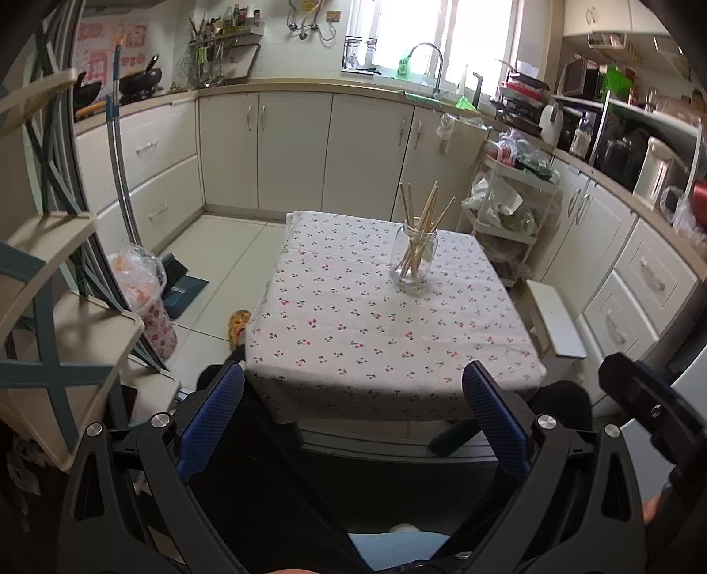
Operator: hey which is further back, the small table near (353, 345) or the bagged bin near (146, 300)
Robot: the bagged bin
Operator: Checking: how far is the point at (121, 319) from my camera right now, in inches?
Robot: 11.3 inches
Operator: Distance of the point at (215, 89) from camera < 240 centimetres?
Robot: yes
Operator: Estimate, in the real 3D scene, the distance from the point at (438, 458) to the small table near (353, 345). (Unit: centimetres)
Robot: 53.0 centimetres
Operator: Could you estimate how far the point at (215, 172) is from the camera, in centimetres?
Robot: 131.7 centimetres
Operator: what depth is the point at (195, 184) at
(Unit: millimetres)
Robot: 1300 millimetres
